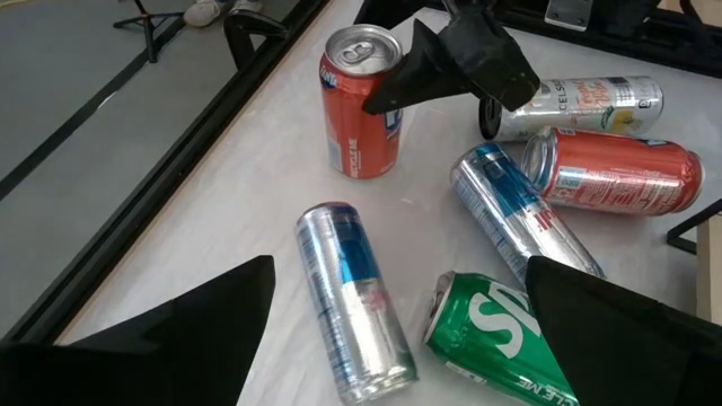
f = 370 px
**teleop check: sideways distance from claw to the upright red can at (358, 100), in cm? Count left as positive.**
+1.5

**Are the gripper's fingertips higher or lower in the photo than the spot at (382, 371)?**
higher

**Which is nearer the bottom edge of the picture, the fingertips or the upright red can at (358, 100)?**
the fingertips

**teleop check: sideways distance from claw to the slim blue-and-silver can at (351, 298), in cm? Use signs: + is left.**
+1.9

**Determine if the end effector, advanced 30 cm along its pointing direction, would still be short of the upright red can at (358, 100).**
nope

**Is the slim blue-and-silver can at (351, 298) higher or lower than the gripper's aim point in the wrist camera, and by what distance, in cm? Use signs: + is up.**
-8.1

